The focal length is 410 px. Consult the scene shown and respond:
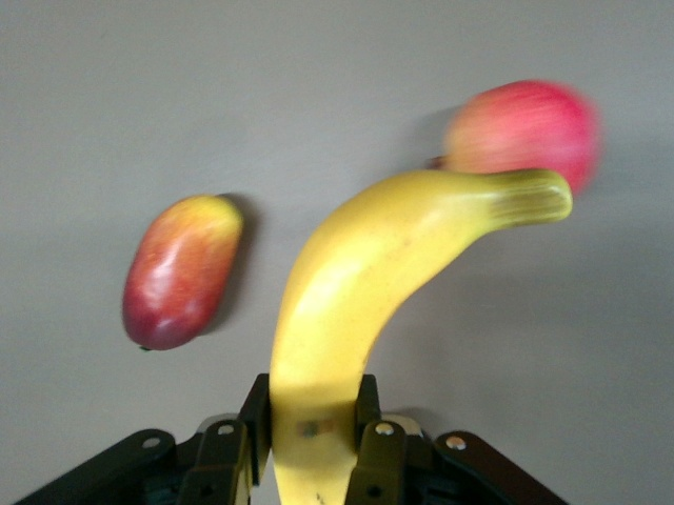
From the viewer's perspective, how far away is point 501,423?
297 mm

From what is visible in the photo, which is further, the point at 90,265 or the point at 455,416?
the point at 90,265

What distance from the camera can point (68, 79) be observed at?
31.5cm

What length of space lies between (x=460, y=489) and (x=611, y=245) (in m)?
0.23

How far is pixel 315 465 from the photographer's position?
13.8cm

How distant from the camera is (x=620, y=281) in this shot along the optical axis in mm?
267

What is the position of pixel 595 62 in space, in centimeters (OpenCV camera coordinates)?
(15.8, -12.1, 25.1)

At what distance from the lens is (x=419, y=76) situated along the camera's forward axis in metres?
0.27

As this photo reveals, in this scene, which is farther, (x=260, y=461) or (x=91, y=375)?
(x=91, y=375)

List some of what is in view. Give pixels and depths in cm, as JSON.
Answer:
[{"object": "banana", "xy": [358, 285], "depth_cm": 12.8}, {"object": "red fruit", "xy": [523, 130], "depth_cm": 20.1}, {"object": "mango", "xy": [180, 271], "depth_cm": 26.6}]

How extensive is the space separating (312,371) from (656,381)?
26.7 cm

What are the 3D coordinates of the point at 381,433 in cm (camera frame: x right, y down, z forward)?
(1.2, 5.0, 11.6)

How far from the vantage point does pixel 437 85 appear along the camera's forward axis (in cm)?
26.9

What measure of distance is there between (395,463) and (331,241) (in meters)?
0.07

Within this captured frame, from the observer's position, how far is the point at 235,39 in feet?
0.94

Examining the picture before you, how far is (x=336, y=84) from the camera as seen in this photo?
280mm

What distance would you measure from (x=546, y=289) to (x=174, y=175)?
0.28 metres
